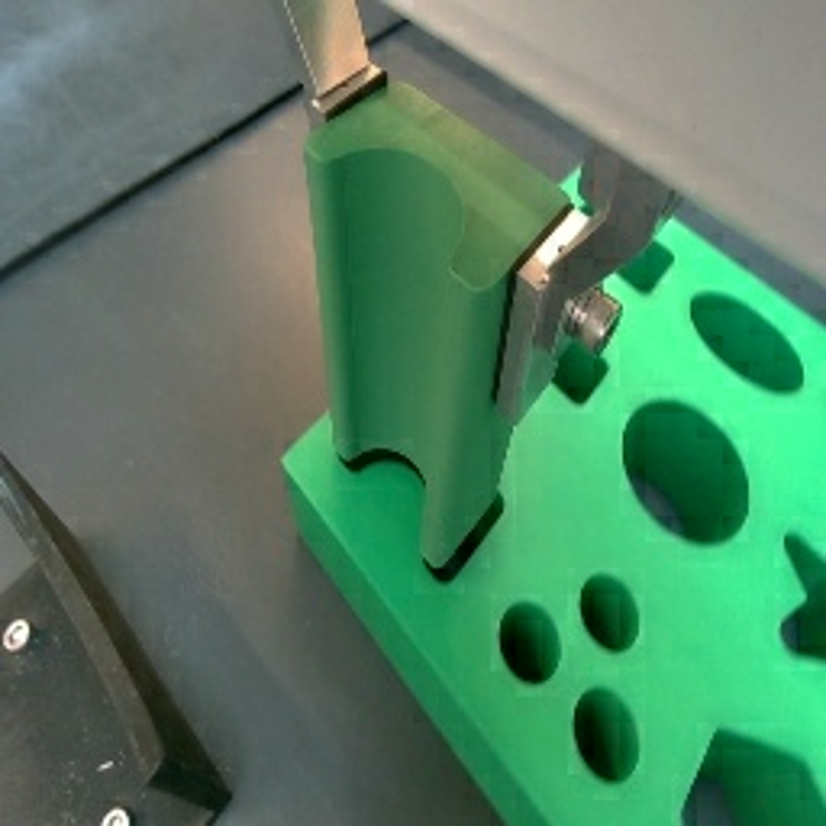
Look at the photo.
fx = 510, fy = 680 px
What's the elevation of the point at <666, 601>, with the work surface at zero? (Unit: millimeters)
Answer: 49 millimetres
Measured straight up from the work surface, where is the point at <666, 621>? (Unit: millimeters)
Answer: 49 millimetres
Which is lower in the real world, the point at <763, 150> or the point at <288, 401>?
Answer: The point at <288, 401>
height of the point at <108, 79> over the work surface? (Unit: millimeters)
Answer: 41 millimetres
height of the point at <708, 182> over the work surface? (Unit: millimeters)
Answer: 186 millimetres
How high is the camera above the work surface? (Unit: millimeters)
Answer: 225 millimetres
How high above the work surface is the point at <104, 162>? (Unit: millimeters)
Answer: 17 millimetres
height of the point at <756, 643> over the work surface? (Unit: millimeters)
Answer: 49 millimetres
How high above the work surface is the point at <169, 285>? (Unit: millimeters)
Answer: 0 millimetres
